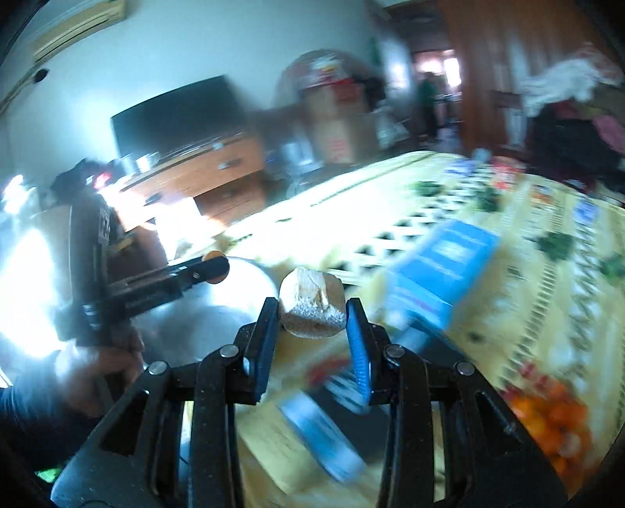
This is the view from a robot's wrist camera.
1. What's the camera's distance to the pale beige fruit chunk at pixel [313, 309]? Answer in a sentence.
In camera coordinates, the pale beige fruit chunk at pixel [313, 309] has a depth of 109 mm.
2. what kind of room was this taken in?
It looks like a cluttered bedroom in a home.
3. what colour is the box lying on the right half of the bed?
The box is blue.
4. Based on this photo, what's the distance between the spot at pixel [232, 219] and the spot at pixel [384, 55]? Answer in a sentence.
The spot at pixel [384, 55] lies at a distance from the spot at pixel [232, 219] of about 2076 mm.
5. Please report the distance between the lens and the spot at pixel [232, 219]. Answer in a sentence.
Along the camera's viewing axis, the spot at pixel [232, 219] is 1327 mm out.
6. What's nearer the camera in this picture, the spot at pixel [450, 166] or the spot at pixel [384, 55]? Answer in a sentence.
Of the spot at pixel [450, 166] and the spot at pixel [384, 55], the shallower in depth is the spot at pixel [450, 166].
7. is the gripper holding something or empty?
holding something
